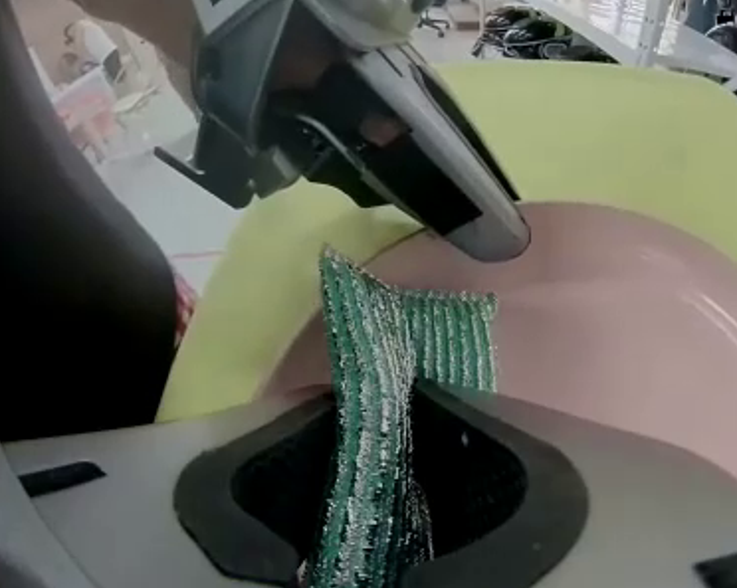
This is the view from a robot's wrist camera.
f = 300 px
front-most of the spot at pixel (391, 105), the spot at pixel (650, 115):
The spot at pixel (391, 105)
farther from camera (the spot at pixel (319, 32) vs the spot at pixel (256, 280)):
The spot at pixel (256, 280)
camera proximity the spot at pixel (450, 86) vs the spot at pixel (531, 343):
The spot at pixel (531, 343)
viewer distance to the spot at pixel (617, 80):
23.1 cm
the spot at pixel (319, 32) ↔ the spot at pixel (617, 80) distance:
40.0 cm
